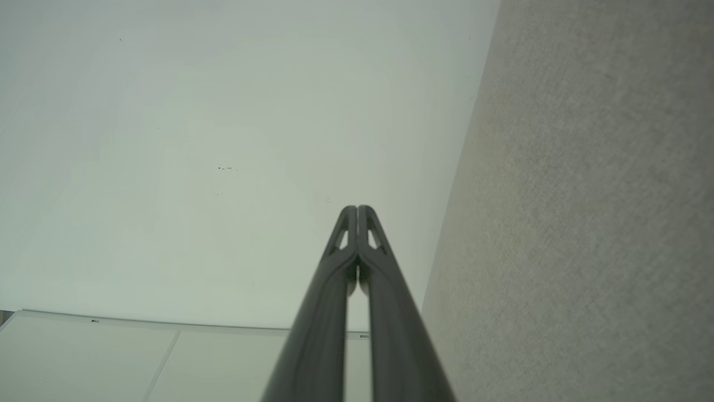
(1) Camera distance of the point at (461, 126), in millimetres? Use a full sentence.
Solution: The distance between the lens and the point at (461, 126) is 570 millimetres.
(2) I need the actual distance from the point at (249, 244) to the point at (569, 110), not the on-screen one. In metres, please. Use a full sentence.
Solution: From the point at (249, 244) to the point at (569, 110) it is 0.812 metres.
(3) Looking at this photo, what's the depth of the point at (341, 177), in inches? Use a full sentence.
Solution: The range from the camera to the point at (341, 177) is 26.2 inches.
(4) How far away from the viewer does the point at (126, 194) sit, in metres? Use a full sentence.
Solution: Measured from the camera, the point at (126, 194) is 0.730 metres away.
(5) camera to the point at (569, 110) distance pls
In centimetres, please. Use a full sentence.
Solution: The point at (569, 110) has a depth from the camera of 17.7 centimetres.
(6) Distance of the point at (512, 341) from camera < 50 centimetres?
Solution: yep
